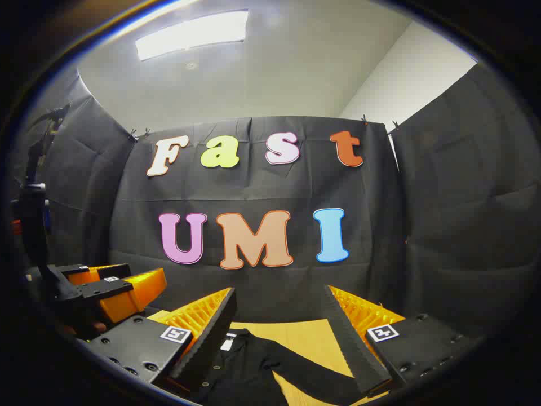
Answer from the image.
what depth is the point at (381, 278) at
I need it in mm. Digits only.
778
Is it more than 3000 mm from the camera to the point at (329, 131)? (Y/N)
N
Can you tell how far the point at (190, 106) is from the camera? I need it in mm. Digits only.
1911
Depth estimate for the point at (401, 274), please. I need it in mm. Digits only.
783
